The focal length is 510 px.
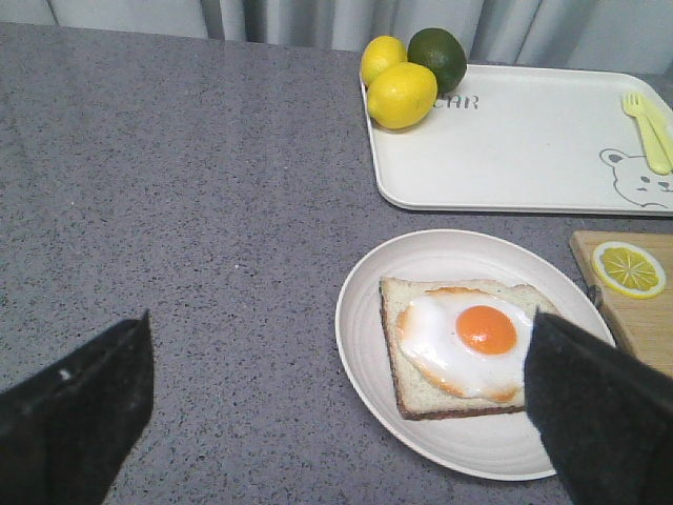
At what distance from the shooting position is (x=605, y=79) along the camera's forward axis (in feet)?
2.212

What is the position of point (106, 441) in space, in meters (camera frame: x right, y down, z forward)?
(-0.038, 0.035, 0.087)

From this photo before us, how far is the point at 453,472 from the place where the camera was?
323 millimetres

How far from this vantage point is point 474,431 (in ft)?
1.116

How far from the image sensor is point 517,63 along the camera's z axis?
2.358ft

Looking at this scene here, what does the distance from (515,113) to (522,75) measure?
0.086 metres

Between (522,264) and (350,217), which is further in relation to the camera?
(350,217)

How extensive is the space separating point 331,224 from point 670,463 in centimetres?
39.4

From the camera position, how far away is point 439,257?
434 mm

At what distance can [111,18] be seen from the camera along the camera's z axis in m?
0.661

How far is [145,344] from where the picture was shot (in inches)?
3.90

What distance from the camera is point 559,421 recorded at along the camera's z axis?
9.6 centimetres

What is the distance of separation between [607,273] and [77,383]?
431 mm

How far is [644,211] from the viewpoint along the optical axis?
0.501 meters

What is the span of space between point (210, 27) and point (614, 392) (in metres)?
0.698

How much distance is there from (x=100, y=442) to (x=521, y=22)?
0.715 meters

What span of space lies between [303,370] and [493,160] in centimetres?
31.5

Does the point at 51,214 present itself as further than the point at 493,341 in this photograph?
Yes

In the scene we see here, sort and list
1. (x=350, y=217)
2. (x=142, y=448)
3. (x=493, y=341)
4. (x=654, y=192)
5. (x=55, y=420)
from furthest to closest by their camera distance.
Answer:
(x=654, y=192) → (x=350, y=217) → (x=493, y=341) → (x=142, y=448) → (x=55, y=420)

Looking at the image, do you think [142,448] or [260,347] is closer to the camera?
[142,448]

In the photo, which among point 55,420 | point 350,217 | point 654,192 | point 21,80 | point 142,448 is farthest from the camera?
point 21,80

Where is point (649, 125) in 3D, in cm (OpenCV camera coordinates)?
(36.4, -12.1, 60.7)

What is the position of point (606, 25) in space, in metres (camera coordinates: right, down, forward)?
(0.372, -0.281, 0.719)
